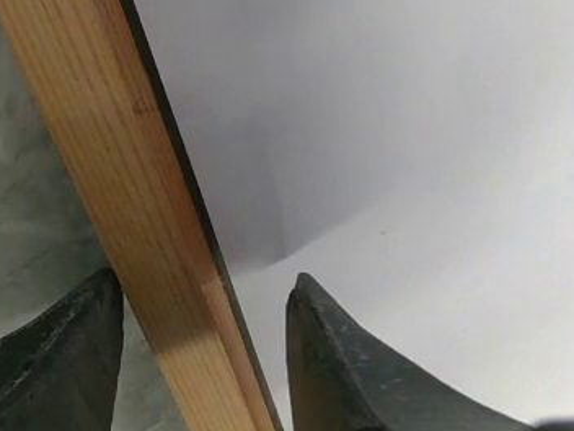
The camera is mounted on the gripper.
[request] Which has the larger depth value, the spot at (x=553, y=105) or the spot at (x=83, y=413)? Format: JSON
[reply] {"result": "spot at (x=553, y=105)"}
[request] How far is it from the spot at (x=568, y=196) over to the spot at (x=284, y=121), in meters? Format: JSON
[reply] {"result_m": 0.094}
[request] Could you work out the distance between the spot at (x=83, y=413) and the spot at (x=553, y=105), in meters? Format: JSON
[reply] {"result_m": 0.138}
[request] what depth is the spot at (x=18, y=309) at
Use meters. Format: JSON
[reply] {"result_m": 0.146}
